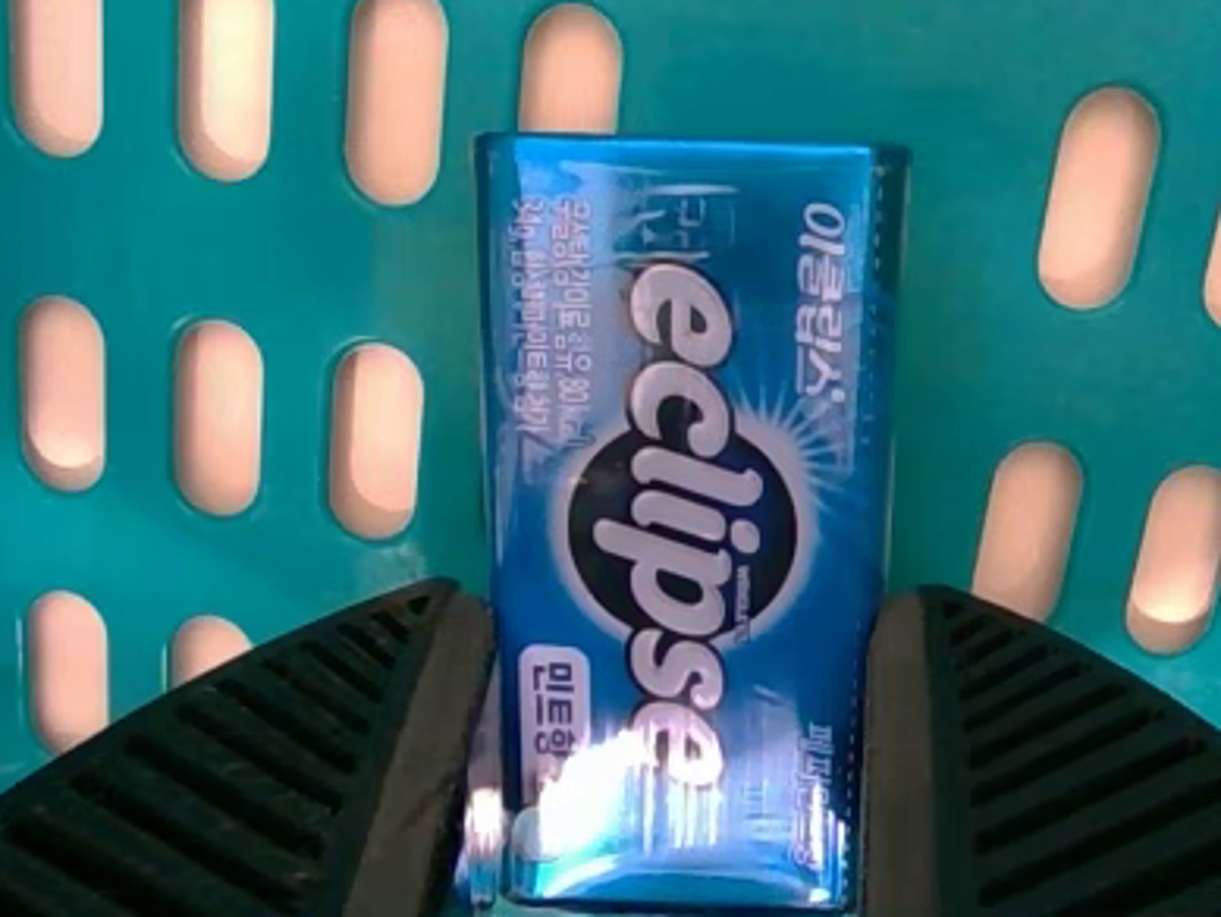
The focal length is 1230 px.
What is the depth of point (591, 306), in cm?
11.2
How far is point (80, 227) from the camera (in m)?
0.132
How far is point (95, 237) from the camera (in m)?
0.133
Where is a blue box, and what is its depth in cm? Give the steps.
Position in the image: (688, 296)
Endpoints: (667, 907), (692, 142)
Apparent size = sqrt((692 - 667)^2 + (907 - 142)^2) = 765 px
Physical size: about 7.4 cm
Distance from the camera = focal length * physical size / apparent size = 1230 * 7.4 / 765 = 11.9 cm
